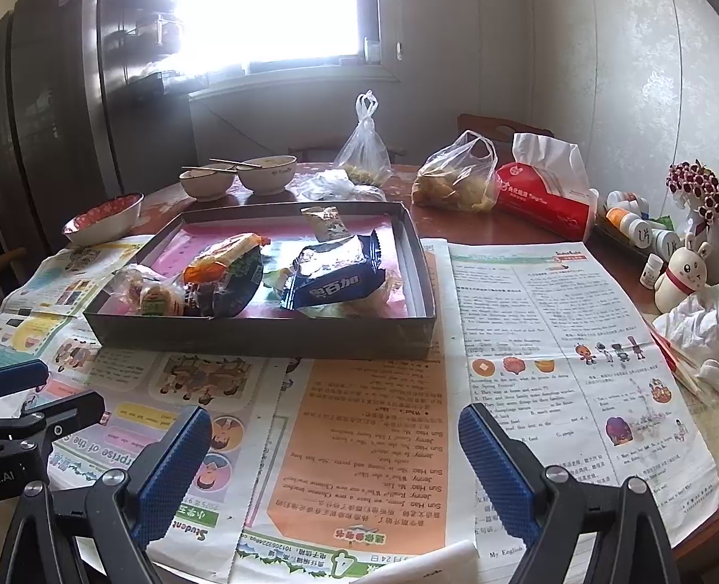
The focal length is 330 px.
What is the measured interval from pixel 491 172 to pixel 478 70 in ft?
3.464

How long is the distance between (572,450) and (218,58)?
1701 millimetres

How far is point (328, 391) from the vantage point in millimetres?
211

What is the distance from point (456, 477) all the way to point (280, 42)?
159.9 cm

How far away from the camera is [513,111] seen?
1.197m

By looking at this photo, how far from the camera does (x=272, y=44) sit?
3.627 feet

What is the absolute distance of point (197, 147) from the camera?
4.184 feet

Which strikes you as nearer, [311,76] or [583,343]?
[583,343]

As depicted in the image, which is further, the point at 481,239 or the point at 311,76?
the point at 311,76

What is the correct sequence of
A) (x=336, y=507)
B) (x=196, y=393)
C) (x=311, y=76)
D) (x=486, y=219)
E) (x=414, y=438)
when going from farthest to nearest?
(x=311, y=76), (x=486, y=219), (x=196, y=393), (x=414, y=438), (x=336, y=507)

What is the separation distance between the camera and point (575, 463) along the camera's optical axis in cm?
15.6

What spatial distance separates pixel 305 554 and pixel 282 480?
0.047 metres

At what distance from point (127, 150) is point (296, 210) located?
87.9 cm

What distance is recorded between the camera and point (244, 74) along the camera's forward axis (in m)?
1.134

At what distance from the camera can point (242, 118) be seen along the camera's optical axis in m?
1.232

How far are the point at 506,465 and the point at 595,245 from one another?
1.634 feet

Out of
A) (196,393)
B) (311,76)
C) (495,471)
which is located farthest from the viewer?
(311,76)

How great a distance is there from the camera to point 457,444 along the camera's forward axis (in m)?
0.177

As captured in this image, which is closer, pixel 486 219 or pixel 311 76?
pixel 486 219

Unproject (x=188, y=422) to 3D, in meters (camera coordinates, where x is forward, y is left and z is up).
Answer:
(0.088, 0.055, -0.041)

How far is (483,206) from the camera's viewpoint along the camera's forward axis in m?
0.481

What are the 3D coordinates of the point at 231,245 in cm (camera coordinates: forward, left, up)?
(29.3, 12.2, 4.6)

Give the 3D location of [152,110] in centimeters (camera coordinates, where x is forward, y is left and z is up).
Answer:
(88.4, 74.5, 69.7)
